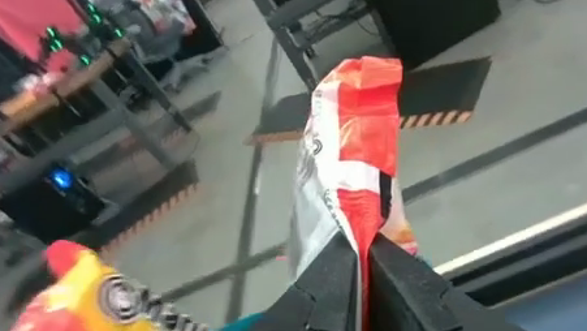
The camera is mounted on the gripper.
### is the point at 195,13 closer than 10 m to the camera
Yes

### which is deeper the point at 173,267 or the point at 437,235
Answer in a sentence.
The more distant is the point at 173,267.

### Camera distance of the point at 246,137? Tell me briefly.
Estimated at 2.73 m.

### Please compute the straight-line distance between the point at 173,267 and the point at 246,137. Tell me briefly.
Roughly 0.99 m.

### Give me the depth of the point at 370,319. Tell me briefly.
Looks like 0.09 m.

### How far apart, point to point, are the point at 108,232 and the point at 195,13? Answer in a sentence.
The distance is about 2.63 m.

### What's the distance from my viewpoint to the point at 108,232? Tell me briefly.
2.75 m from the camera.

### If you stretched a string from the point at 8,252 straight to the point at 437,235, how long would it be? Tell me briefly.
3.39 m

